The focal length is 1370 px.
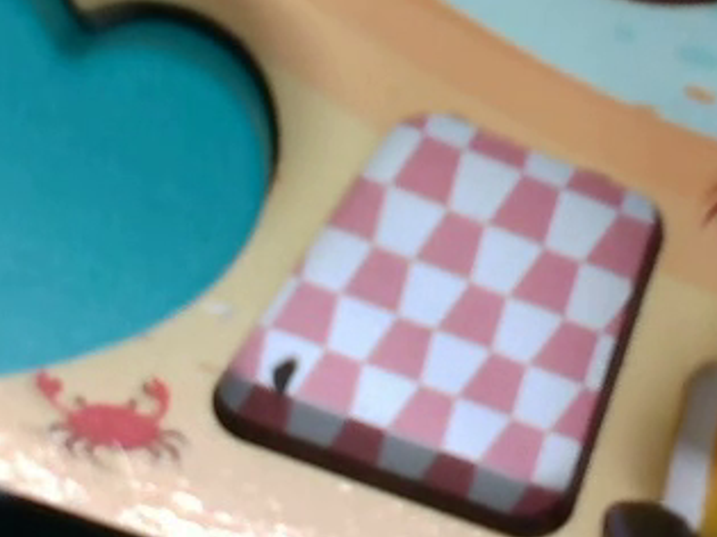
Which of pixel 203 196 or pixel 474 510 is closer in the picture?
pixel 203 196

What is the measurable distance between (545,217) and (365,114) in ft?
0.06

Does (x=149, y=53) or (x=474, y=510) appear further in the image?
(x=474, y=510)

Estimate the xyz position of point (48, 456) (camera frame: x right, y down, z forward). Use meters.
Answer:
(-0.028, 0.017, 0.126)

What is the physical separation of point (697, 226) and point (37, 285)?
0.06 metres

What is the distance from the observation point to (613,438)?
0.13 m

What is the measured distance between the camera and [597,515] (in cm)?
13.0

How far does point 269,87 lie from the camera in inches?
4.43

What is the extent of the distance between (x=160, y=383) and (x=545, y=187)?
3.8 centimetres

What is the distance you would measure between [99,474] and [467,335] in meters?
0.04

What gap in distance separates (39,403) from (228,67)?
37 millimetres

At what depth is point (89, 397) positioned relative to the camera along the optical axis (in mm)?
124

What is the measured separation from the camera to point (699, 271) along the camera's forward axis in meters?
0.12

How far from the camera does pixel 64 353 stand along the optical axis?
4.48 inches

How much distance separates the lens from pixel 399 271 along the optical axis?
123mm

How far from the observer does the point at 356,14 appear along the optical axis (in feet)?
0.36

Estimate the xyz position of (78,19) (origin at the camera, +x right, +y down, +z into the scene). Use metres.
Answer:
(-0.022, -0.020, 0.109)

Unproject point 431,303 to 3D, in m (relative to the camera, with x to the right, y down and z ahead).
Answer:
(0.007, 0.003, 0.125)

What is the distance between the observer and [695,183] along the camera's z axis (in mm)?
118
